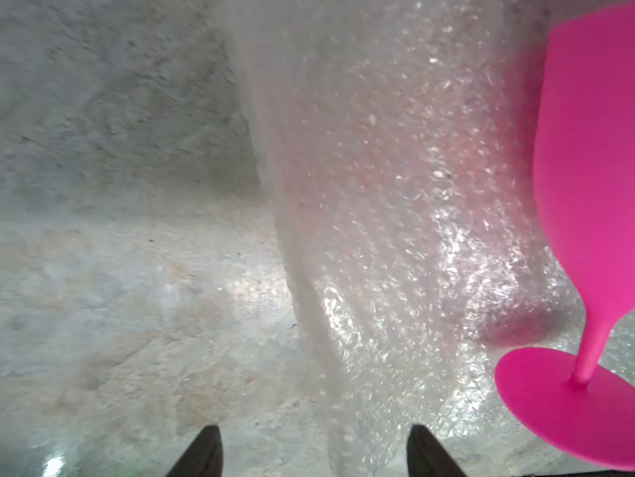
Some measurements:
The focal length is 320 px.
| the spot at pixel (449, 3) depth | 5.5 inches. |
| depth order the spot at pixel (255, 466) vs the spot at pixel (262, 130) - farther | The spot at pixel (255, 466). |
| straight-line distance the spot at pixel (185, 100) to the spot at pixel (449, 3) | 4.6 inches. |
